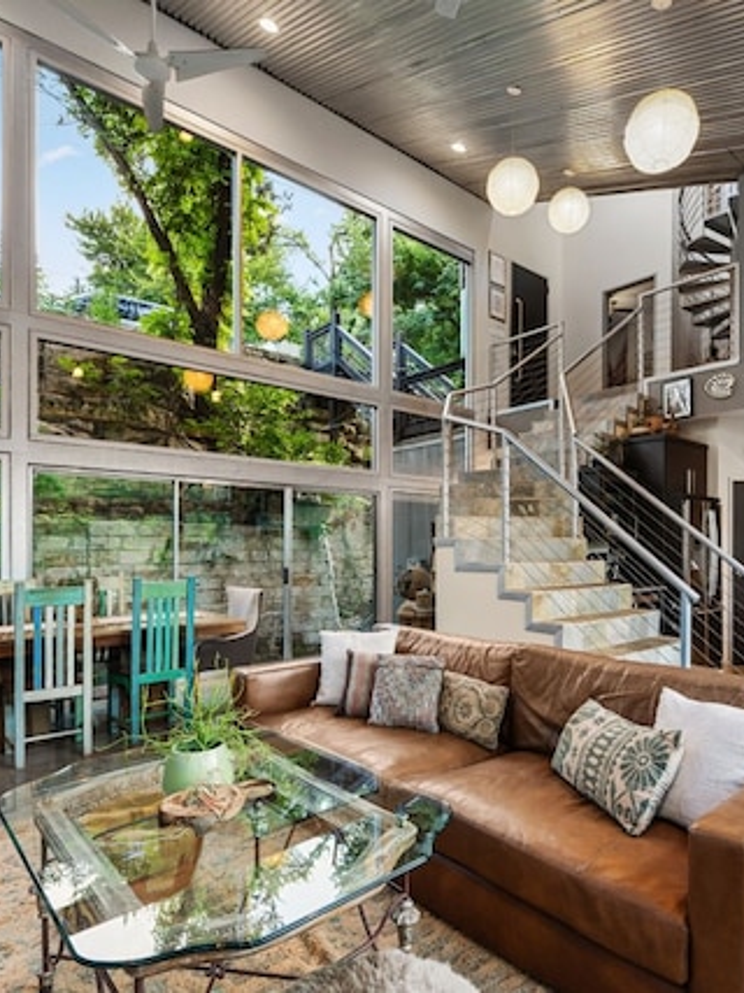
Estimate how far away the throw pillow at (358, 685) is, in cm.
320.5
